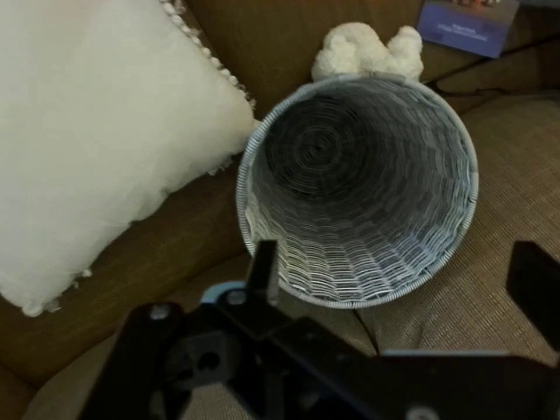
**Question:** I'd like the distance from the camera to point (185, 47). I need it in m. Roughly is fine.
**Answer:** roughly 0.55 m

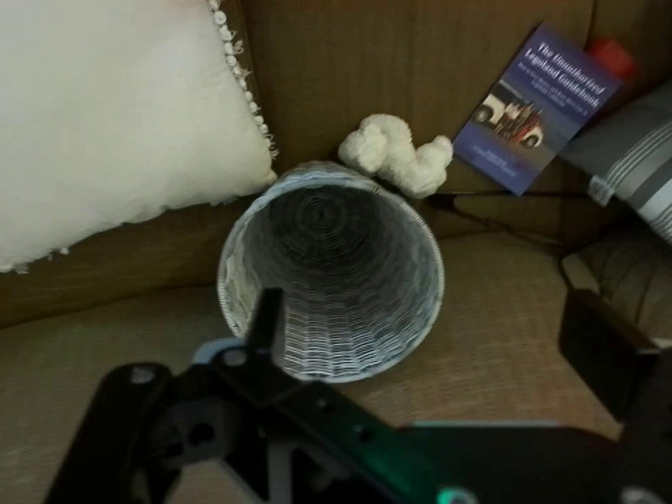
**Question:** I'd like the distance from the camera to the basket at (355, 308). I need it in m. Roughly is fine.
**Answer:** roughly 0.81 m

